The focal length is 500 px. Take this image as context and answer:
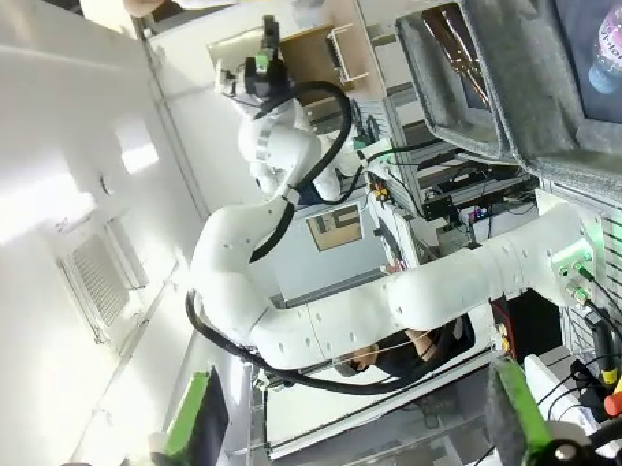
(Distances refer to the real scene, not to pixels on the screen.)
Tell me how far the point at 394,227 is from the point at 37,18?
2858 mm

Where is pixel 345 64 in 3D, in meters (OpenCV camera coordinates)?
(0.157, -0.812, 2.283)

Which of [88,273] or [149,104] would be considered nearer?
[88,273]

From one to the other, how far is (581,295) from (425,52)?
0.51 m

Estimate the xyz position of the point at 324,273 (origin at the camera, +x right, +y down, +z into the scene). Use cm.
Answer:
(16.5, 50.1, 601.9)

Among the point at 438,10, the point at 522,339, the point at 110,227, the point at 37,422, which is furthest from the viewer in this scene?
the point at 110,227

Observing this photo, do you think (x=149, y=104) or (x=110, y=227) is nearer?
(x=110, y=227)

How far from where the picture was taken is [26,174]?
238.4 centimetres

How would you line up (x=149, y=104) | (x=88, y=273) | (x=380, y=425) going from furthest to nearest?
(x=149, y=104) → (x=380, y=425) → (x=88, y=273)

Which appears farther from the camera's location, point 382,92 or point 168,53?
point 168,53

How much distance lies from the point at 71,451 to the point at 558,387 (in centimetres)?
204.5

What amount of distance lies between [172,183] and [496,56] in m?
4.75

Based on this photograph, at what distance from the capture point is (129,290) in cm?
315.5

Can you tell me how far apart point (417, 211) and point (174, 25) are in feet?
14.97

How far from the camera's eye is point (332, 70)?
7.830 ft

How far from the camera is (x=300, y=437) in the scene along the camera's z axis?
11.660 ft

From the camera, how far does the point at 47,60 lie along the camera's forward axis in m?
2.94

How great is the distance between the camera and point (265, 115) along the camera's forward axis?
3.364 ft

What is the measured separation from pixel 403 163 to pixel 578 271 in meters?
1.43

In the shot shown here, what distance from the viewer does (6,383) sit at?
5.615 ft

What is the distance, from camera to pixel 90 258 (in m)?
2.80

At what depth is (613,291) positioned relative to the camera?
76.7 cm

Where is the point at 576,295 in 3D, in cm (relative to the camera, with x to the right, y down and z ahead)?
(47.8, 11.2, 79.7)
